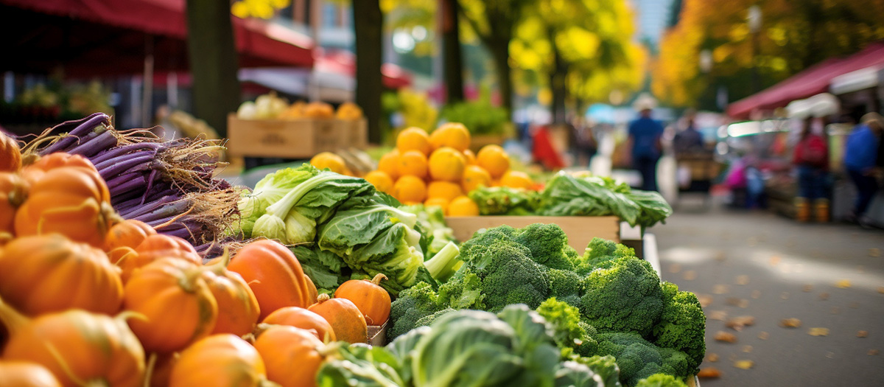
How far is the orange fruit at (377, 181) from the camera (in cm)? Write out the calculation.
Edge pixels: (368, 172), (392, 192)
Actual size ~ 22.1 cm
Apparent size = sqrt((392 - 368)**2 + (192 - 172)**2) = 31 px
Focal length ~ 660 px
Depth = focal length * actual size / apparent size = 660 * 22.1 / 31 = 470.5 cm
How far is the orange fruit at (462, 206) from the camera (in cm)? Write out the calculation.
Edge pixels: (447, 209), (478, 208)
Actual size ~ 22.7 cm
Apparent size = sqrt((478 - 447)**2 + (209 - 208)**2) = 31 px
Depth = focal length * actual size / apparent size = 660 * 22.7 / 31 = 483.3 cm
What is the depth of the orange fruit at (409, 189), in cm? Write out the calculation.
Edge pixels: (391, 194), (426, 194)
Actual size ~ 25.6 cm
Apparent size = 426 - 391 = 35 px
Depth = focal length * actual size / apparent size = 660 * 25.6 / 35 = 482.7 cm
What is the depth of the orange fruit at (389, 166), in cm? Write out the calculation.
Edge pixels: (395, 148), (395, 180)
Actual size ~ 23.6 cm
Apparent size = 180 - 148 = 32 px
Depth = focal length * actual size / apparent size = 660 * 23.6 / 32 = 486.8 cm
